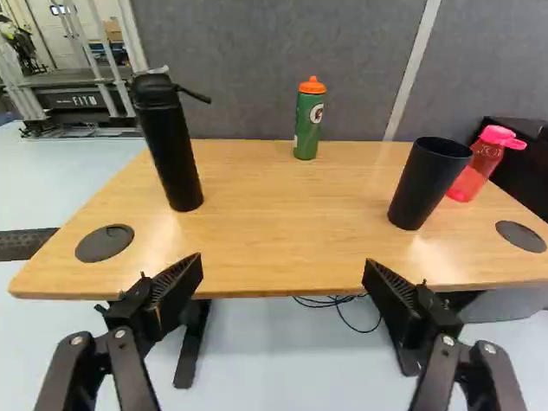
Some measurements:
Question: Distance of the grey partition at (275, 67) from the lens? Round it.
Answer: 67 centimetres.

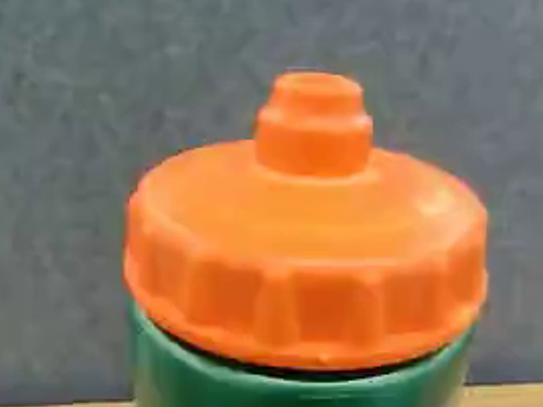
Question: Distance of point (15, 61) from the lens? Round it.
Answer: 40 centimetres.

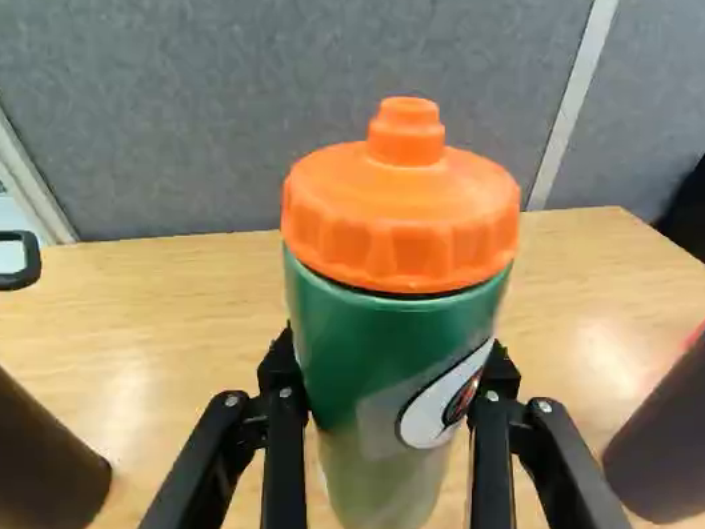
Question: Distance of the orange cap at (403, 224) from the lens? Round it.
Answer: 6 centimetres.

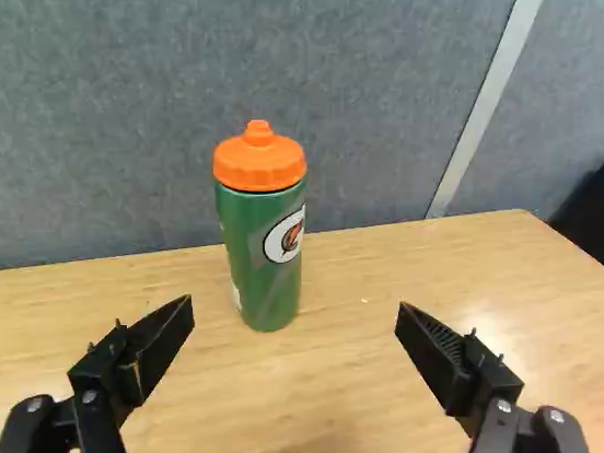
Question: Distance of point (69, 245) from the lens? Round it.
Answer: 37 centimetres.

